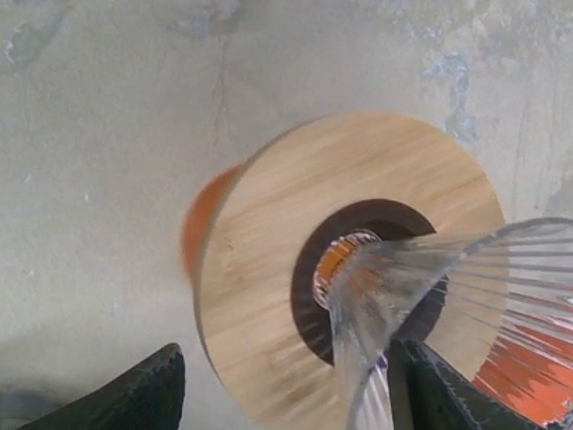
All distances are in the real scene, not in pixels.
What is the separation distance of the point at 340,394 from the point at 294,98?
186 millimetres

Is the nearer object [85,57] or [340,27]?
[85,57]

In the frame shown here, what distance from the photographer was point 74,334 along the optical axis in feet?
1.01

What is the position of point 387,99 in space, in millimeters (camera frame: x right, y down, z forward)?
(61, -69, 359)

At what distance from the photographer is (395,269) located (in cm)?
16.6

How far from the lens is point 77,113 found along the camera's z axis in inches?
11.85

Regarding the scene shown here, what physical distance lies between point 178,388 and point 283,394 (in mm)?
64

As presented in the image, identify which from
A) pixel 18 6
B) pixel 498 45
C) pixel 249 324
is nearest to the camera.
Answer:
pixel 249 324

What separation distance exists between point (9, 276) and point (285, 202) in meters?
0.17

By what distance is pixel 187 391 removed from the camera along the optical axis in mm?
333

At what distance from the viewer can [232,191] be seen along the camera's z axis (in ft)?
0.61

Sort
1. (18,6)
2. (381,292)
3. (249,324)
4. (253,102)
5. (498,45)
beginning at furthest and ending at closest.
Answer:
1. (498,45)
2. (253,102)
3. (18,6)
4. (249,324)
5. (381,292)

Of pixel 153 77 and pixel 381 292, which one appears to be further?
pixel 153 77

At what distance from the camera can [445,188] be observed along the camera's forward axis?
0.21 metres

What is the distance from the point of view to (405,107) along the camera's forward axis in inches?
14.34

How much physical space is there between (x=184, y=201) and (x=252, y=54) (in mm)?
87

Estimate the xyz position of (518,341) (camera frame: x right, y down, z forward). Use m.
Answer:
(0.089, 0.049, 0.221)

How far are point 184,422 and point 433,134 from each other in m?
0.22

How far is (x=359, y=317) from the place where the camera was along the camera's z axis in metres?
0.16

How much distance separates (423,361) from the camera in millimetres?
121

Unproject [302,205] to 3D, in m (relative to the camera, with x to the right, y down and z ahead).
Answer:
(0.006, -0.003, 0.193)

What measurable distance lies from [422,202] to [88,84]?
181 millimetres
